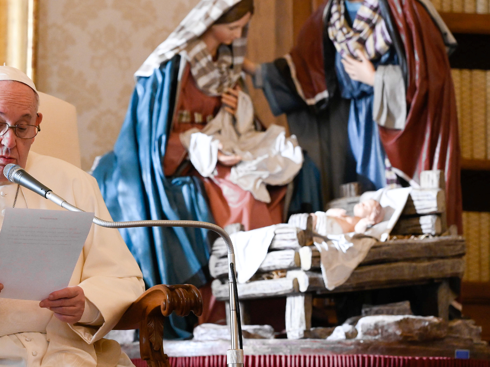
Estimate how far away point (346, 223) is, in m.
7.309
